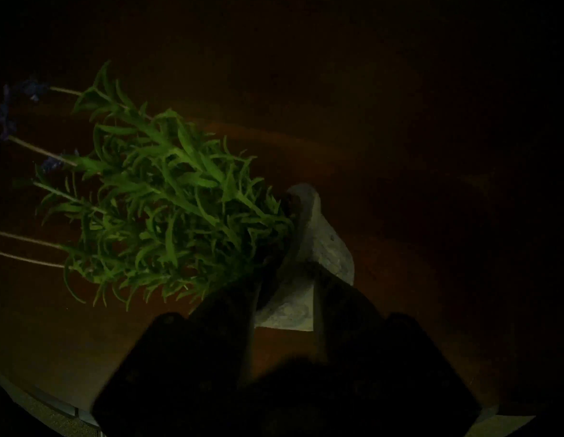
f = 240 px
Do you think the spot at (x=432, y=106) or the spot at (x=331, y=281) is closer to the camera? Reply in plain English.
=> Going with the spot at (x=331, y=281).
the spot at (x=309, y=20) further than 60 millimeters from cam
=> Yes
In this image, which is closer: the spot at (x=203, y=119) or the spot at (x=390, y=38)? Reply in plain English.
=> Looks like the spot at (x=390, y=38).
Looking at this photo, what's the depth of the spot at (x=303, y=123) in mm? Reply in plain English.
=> That's 237 millimeters.
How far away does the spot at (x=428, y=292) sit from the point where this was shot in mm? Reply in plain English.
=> Depth: 209 millimeters.
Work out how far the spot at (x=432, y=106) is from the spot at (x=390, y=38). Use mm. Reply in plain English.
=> The distance is about 83 millimeters.
